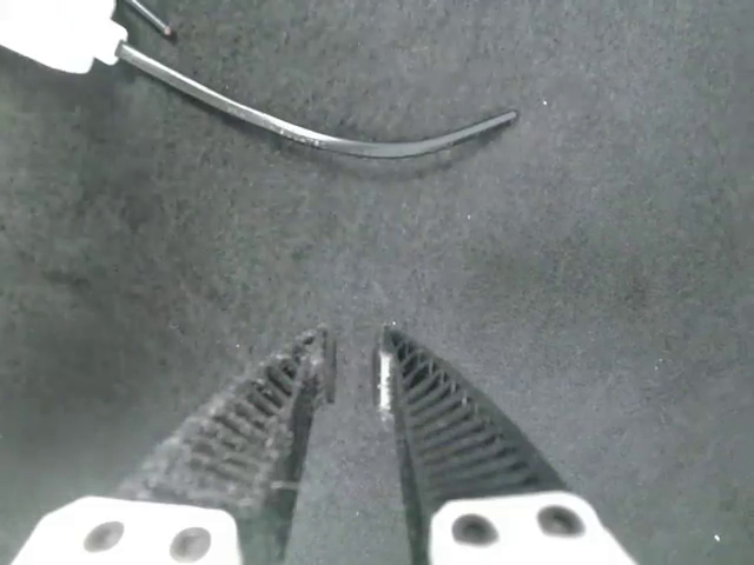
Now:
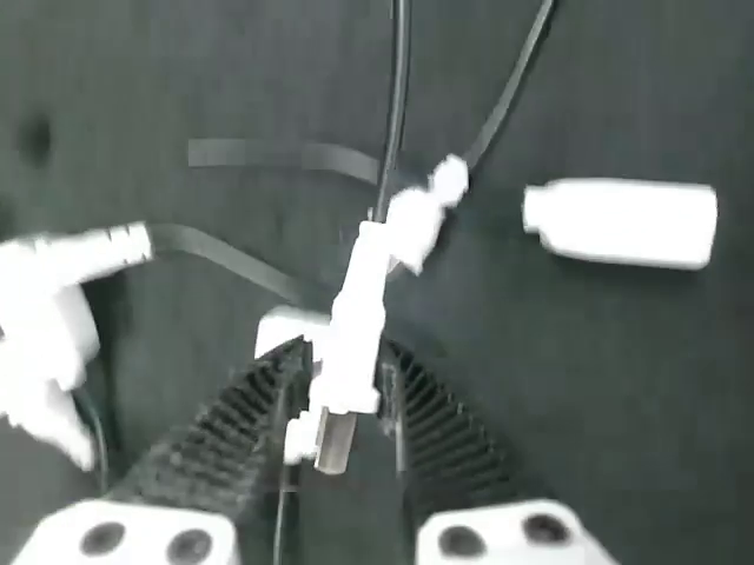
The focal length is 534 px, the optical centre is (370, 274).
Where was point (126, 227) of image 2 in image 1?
out of view
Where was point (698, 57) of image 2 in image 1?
out of view
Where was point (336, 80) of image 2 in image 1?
out of view
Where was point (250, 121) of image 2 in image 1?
out of view
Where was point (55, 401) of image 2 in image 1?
out of view
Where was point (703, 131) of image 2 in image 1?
out of view
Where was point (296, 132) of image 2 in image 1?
out of view
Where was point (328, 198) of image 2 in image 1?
out of view
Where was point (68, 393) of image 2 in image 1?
out of view
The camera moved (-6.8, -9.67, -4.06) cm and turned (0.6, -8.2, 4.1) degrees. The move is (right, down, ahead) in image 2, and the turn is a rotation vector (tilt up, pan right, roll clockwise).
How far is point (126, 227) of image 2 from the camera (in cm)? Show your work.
Same point in image 1: out of view, so can't triangulate
Depth by eye ~ 21.9 cm
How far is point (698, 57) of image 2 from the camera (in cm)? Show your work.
Same point in image 1: out of view, so can't triangulate
Depth by eye ~ 18.4 cm
